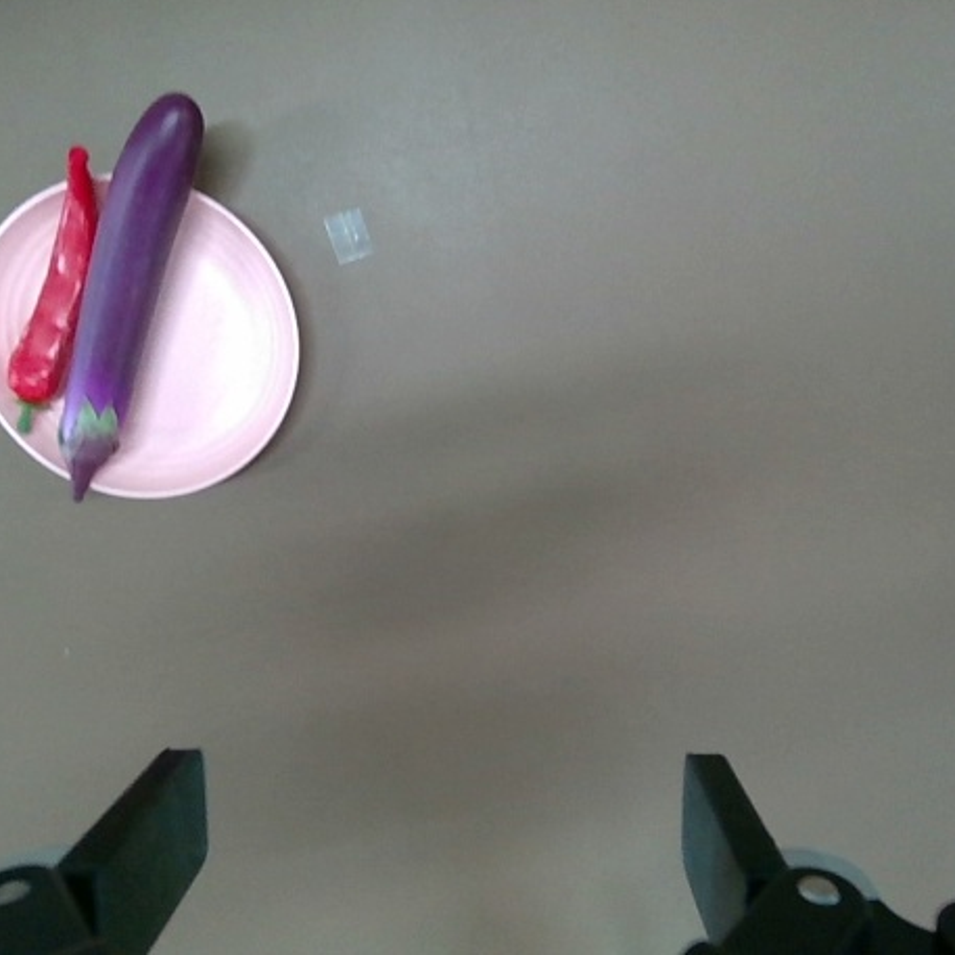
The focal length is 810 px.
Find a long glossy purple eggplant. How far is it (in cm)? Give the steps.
Position in the image: (155, 166)
Edges: (69, 474), (176, 94)
Apparent span = √((176 - 69)² + (474 - 94)²) = 395 px
Actual span ≈ 23.3 cm
Depth = focal length · actual span / apparent span = 810 · 23.3 / 395 = 47.8 cm
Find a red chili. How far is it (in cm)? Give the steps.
Position in the image: (40, 360)
Edges: (20, 429), (91, 177)
Apparent span = √((91 - 20)² + (429 - 177)²) = 262 px
Actual span ≈ 16.3 cm
Depth = focal length · actual span / apparent span = 810 · 16.3 / 262 = 50.4 cm
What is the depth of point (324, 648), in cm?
57.7
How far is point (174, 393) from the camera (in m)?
0.526
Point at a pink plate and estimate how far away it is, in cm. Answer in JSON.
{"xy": [222, 350], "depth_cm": 52.3}
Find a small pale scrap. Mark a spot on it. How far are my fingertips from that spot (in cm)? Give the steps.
Where the fingertips would meet: pixel (449, 768), depth ≈ 16.4 cm
Small pale scrap: pixel (347, 228), depth ≈ 51.5 cm
Forward = object depth - fingertip depth = 51.5 - 16.4 = 35.1 cm
Right of the fingertips ≈ -8.7 cm
Down from the fingertips ≈ -21.1 cm
Total distance = √(forward² + right² + down²) = √(35.1² + (-8.7)² + (-21.1)²) = 41.9 cm
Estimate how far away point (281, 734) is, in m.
0.589
